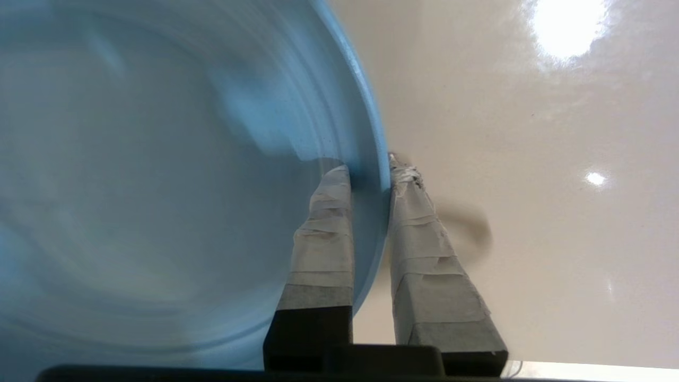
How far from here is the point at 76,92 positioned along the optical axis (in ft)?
0.535

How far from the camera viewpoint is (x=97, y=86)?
0.162 meters

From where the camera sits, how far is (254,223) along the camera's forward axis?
179 millimetres

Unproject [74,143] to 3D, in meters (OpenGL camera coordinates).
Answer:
(-0.138, 0.025, -0.172)

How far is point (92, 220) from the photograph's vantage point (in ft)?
0.604

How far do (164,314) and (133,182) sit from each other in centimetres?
7.8

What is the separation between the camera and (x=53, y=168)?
174 millimetres

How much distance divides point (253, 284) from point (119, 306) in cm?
8.0

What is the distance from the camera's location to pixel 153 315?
0.195m

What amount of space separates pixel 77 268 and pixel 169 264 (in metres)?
0.049

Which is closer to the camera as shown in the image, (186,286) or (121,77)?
(121,77)

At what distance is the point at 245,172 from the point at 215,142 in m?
0.020

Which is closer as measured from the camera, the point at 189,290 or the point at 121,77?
the point at 121,77

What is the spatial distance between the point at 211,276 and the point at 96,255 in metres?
0.065

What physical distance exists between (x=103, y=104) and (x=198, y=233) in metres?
0.079

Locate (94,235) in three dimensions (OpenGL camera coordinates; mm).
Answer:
(-137, -24, -186)

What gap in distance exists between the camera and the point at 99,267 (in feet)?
0.620

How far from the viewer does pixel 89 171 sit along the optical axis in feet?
0.582

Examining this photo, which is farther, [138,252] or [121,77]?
[138,252]

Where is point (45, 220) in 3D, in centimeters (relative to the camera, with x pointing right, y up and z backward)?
(-15.9, -1.6, -17.9)

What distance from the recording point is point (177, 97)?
0.163 meters
